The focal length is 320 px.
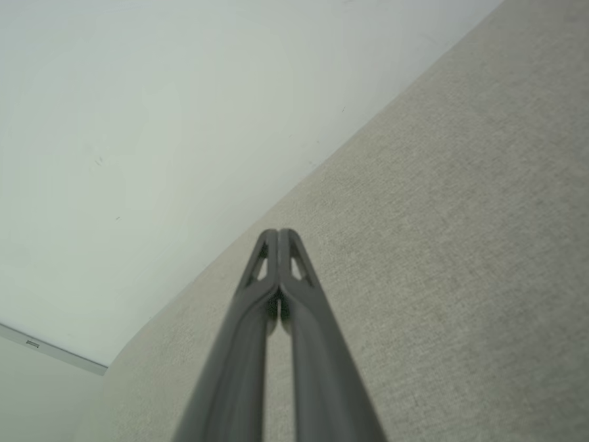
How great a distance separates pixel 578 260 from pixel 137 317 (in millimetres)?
958

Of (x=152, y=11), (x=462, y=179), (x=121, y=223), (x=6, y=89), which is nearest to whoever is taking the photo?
(x=462, y=179)

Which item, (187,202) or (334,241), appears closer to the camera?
(334,241)

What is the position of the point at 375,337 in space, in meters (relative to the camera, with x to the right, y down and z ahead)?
(0.050, 0.073, 0.203)

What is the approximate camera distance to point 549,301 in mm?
151

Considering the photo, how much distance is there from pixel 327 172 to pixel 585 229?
27.4 cm

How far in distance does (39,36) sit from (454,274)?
66.8 cm

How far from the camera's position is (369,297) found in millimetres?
224

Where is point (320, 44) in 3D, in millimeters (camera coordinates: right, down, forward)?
(40, -277, 504)

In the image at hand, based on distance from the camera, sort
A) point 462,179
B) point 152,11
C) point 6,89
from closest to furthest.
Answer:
point 462,179 → point 152,11 → point 6,89

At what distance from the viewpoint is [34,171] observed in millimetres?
615

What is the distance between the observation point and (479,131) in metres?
0.242

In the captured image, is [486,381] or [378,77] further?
[378,77]

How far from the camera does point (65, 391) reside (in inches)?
36.47

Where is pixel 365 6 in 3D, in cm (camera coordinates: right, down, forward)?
(10.5, -31.8, 47.8)

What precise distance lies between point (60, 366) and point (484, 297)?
1220 millimetres

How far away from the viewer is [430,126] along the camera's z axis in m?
0.291

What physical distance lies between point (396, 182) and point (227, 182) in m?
0.425

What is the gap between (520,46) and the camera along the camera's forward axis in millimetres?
266

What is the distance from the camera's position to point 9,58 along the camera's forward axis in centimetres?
49.9

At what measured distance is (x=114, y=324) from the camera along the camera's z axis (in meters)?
0.901

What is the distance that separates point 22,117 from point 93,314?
1.849ft

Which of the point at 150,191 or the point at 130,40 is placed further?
the point at 150,191
